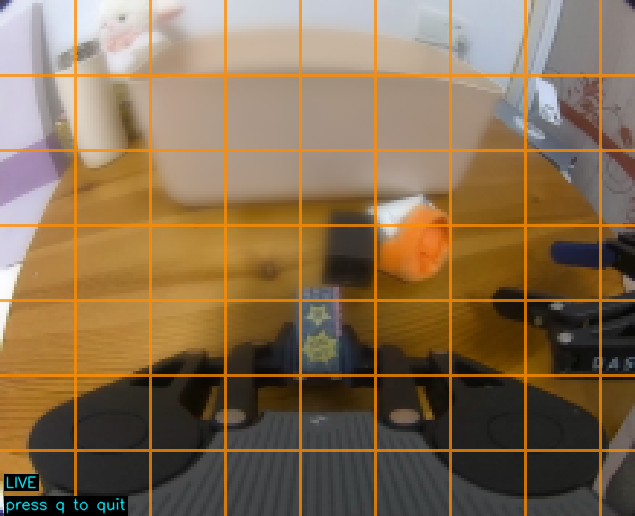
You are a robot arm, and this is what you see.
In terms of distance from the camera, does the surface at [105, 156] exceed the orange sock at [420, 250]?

yes

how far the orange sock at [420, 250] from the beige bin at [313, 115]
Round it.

11 centimeters

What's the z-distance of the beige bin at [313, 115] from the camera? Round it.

17 centimeters

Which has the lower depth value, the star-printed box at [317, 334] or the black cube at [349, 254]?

the star-printed box

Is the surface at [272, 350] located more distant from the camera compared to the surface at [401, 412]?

yes

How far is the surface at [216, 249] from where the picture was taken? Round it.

21 centimeters

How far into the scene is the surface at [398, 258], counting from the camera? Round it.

18 centimeters

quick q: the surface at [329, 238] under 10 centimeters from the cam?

no

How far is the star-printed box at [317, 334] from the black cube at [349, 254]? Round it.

5 centimeters

